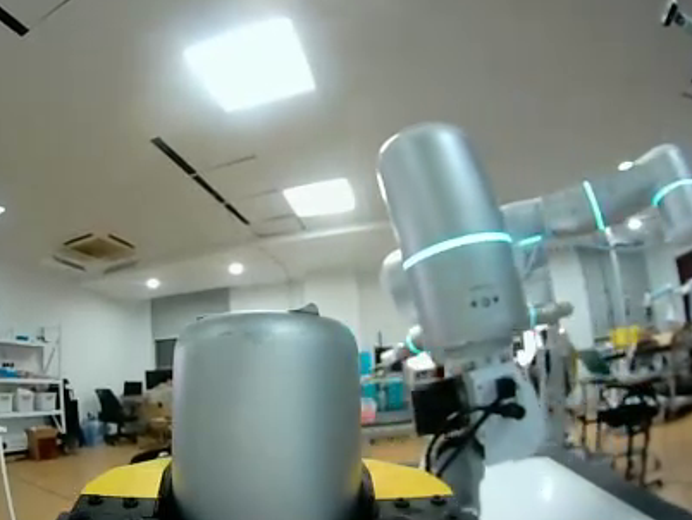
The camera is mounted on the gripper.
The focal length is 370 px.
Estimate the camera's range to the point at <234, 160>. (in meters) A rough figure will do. 2.73 meters
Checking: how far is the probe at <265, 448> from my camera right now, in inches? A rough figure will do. 3 inches
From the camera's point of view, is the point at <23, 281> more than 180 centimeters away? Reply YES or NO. YES
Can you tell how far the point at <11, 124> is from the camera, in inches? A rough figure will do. 60 inches
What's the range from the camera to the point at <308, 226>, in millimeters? 4124 millimeters
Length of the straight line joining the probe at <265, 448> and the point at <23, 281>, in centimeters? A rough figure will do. 531 centimeters
